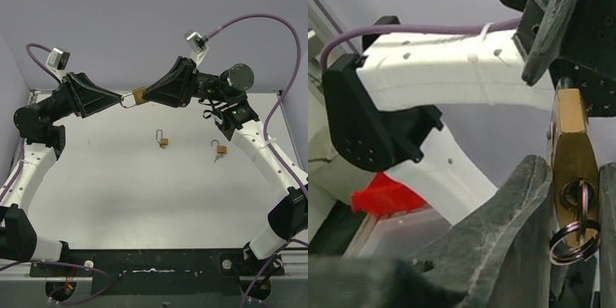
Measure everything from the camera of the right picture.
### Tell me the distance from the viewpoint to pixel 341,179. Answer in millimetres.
2845 millimetres

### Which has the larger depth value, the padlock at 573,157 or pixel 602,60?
Pixel 602,60

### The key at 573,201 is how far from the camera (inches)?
5.5 inches

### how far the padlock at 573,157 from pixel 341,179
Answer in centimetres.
277.8 centimetres

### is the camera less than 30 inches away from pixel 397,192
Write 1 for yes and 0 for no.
0

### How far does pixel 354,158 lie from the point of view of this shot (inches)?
21.1 inches

